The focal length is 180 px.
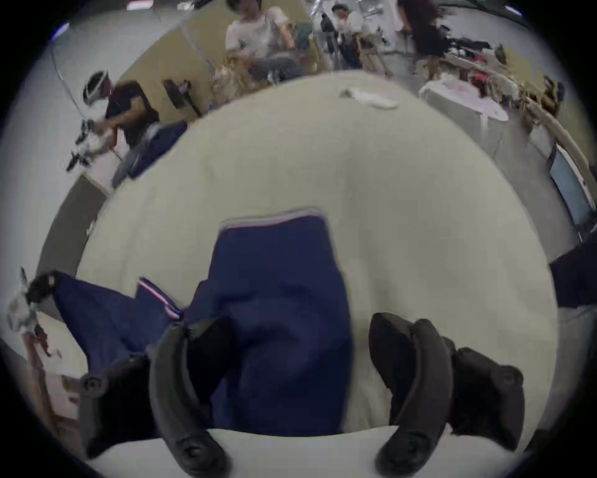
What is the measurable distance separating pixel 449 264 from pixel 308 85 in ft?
1.585

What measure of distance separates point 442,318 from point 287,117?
1.045 ft

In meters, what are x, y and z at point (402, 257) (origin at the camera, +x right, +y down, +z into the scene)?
(0.070, 0.012, 0.106)

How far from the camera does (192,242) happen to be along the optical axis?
0.523 ft

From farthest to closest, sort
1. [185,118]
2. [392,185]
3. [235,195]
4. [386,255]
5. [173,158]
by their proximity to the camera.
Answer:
1. [185,118]
2. [173,158]
3. [235,195]
4. [392,185]
5. [386,255]

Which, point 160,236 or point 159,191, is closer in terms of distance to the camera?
point 160,236

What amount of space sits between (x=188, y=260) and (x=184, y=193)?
0.118m

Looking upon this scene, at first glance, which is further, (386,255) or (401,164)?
(401,164)

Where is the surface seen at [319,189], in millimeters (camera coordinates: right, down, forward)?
(18, -44, 151)

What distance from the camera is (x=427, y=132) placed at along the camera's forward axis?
6.35 inches

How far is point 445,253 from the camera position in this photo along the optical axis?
97 millimetres

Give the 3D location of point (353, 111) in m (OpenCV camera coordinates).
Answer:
(0.083, -0.193, 0.214)

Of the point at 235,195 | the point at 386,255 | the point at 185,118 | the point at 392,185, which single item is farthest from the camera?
the point at 185,118

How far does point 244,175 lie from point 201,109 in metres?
1.797

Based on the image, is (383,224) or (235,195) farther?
(235,195)

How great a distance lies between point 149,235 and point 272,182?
0.194 m

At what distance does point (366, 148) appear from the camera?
164 millimetres

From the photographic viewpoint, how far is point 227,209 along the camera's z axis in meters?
0.168

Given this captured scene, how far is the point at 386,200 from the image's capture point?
5.08 inches

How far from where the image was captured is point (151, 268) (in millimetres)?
162

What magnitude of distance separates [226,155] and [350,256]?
0.226 metres

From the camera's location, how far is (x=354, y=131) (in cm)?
18.5

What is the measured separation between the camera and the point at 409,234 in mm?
111
